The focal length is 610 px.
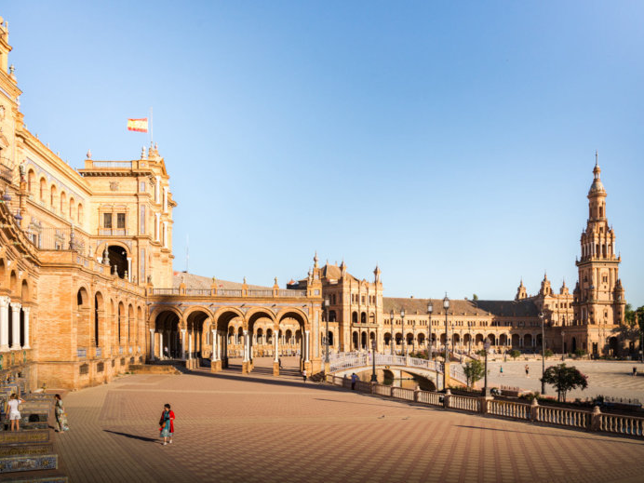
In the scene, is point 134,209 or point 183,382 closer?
point 183,382

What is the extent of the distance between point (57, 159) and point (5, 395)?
29854mm

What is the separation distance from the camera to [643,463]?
55.9 ft

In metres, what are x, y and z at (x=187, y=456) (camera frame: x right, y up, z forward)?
(-3.82, -6.12, 17.40)

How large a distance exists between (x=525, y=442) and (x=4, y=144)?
109 ft

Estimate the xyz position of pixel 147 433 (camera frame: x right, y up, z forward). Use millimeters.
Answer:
(-6102, -6708, 21418)

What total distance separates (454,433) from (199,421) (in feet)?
33.0

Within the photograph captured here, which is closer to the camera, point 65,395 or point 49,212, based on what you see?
point 65,395

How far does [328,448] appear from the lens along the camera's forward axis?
18.9m

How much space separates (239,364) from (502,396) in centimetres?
3810

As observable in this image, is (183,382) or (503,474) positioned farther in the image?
(183,382)

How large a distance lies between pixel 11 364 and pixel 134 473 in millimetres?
13477

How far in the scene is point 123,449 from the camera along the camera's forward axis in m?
18.1

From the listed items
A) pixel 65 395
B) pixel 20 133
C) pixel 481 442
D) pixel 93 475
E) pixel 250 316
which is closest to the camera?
pixel 93 475

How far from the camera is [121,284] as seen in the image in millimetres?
45142

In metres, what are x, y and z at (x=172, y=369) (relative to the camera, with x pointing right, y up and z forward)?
(-12.01, -10.33, 49.21)

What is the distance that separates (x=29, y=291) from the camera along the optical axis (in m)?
30.7

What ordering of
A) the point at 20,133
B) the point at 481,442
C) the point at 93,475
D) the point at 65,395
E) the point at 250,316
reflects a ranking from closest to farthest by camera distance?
the point at 93,475
the point at 481,442
the point at 65,395
the point at 20,133
the point at 250,316

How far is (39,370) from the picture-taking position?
3203 centimetres

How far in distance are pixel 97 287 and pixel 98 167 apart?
22.8 metres

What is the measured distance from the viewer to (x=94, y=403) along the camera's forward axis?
94.8 feet

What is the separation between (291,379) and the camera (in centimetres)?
4822

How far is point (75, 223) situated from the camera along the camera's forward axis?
5196 centimetres
